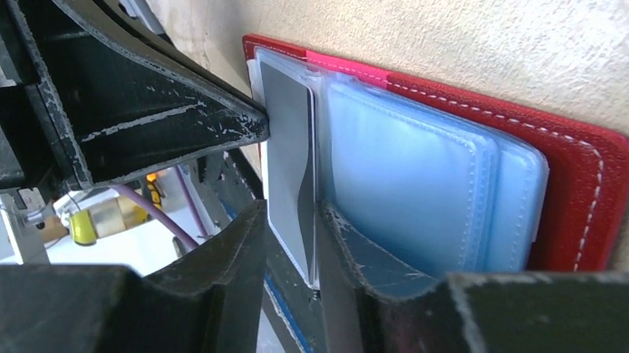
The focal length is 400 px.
how much do we shift the wrist sideways to center the fingers on the red cover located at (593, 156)
(A) 0.06 m to the right
(B) 0.06 m to the left
A
